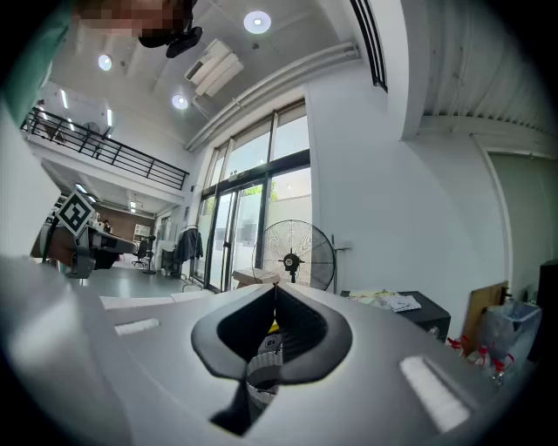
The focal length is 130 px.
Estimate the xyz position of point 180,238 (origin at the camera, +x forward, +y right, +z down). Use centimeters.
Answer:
(263.5, -219.3, 43.9)

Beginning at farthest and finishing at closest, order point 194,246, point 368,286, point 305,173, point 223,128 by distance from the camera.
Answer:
point 223,128
point 194,246
point 305,173
point 368,286

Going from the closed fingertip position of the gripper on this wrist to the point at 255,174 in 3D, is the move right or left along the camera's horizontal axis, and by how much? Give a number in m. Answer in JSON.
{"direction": "left", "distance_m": 0.419}

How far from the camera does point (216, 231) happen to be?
115.60 inches

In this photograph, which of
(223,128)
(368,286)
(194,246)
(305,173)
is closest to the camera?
(368,286)

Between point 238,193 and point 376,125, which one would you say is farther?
point 238,193

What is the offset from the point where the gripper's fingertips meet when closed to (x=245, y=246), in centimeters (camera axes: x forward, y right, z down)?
(224.9, -56.4, 45.7)

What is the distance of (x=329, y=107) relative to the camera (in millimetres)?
1620

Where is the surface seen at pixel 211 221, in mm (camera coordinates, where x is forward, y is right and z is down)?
(3032, -1587, 62)

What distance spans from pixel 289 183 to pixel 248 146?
5.735 ft

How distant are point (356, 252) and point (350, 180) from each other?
75.6 centimetres

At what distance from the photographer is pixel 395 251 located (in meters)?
0.952

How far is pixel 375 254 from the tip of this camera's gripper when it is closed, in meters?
1.354

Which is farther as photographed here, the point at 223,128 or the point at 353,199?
the point at 223,128

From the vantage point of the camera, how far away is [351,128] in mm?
1375

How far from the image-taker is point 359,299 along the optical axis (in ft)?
1.905

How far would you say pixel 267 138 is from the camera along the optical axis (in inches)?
106.62

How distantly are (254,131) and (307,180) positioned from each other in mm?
2316

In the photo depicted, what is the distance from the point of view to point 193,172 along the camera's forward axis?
3.976 m

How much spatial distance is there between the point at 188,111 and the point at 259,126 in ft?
8.964

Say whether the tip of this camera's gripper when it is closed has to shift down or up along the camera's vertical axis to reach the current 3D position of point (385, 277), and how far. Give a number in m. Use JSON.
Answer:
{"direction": "down", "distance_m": 0.481}

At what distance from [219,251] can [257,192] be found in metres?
1.537

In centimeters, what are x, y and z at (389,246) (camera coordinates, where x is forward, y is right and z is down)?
(99.2, 104.1, 25.8)

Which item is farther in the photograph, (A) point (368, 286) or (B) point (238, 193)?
(B) point (238, 193)

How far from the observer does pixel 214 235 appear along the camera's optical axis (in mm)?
2941

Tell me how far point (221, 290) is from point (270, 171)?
2540 millimetres

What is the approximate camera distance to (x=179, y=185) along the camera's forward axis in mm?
3936
